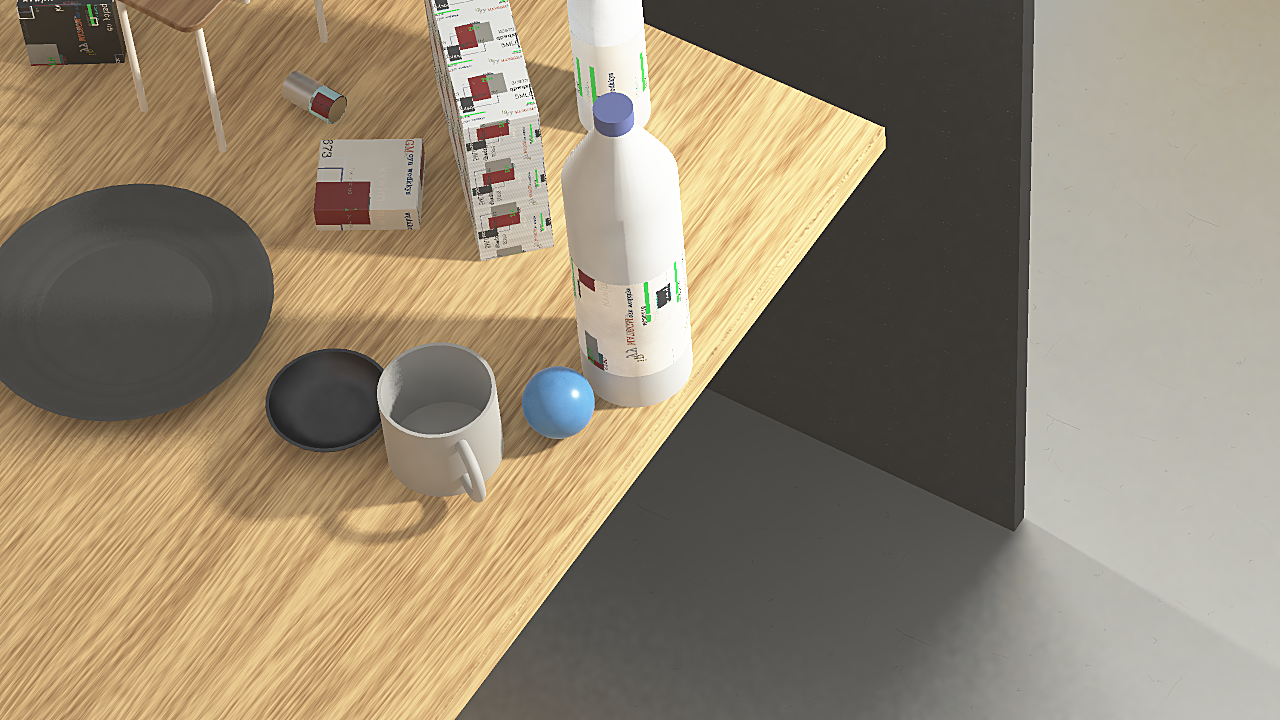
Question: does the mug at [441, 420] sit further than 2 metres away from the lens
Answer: yes

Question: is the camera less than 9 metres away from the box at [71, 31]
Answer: yes

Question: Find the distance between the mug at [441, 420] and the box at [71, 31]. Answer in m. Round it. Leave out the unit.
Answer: 0.5

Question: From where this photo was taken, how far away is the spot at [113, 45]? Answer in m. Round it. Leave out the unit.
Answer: 3.7

